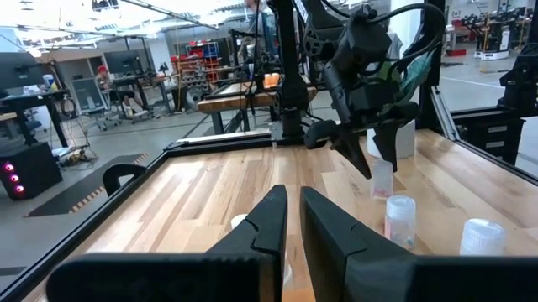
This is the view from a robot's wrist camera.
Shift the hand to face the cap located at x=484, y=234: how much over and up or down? 19.4 cm to the right, then 10.6 cm down.
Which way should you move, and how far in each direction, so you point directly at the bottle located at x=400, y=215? 14.0 cm to the right, then 12.0 cm down.
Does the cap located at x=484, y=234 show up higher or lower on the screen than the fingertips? Lower.
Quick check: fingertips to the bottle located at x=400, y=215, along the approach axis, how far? 17.6 cm.
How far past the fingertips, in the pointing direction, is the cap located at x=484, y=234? 12.0 cm.
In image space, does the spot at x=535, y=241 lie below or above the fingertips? Below.
